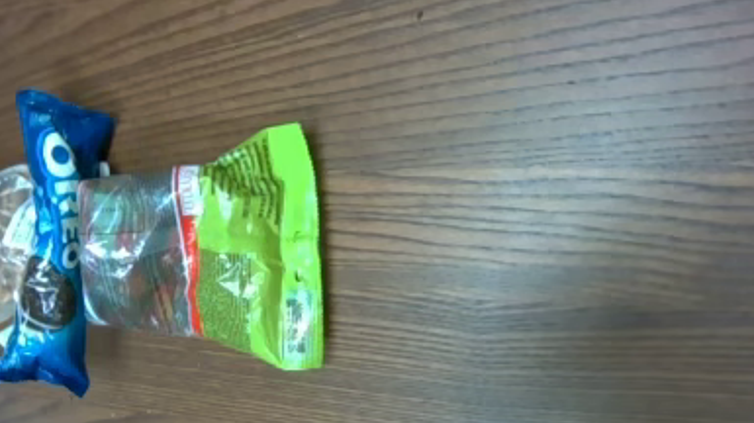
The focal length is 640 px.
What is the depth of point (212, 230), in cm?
36.0
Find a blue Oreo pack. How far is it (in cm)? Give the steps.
Location: (67, 132)
Opposite edges: (39, 378), (66, 104)
Size in the image = sqrt((66 - 39)^2 + (378 - 104)^2) = 275 px
True size ≈ 18.1 cm
Depth = focal length * true size / size in the image = 640 * 18.1 / 275 = 42.1 cm
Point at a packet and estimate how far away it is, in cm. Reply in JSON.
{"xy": [200, 259], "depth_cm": 36.6}
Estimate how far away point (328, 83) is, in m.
0.377
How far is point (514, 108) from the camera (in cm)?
34.1
